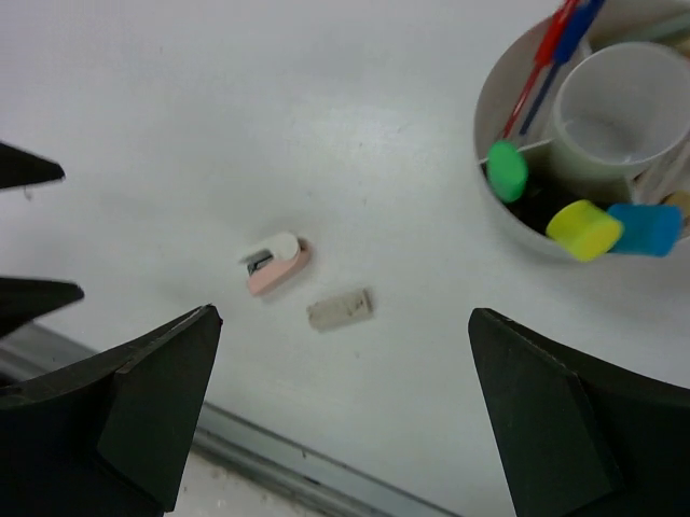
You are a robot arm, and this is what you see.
To place the pale tan eraser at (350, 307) at the smaller white cup, the robot would have to move it horizontally to the right in the image.
toward the pale tan eraser, the camera-relative depth direction for the smaller white cup: farther
In image terms, the vertical direction the pale tan eraser must move to reach the smaller white cup is up.
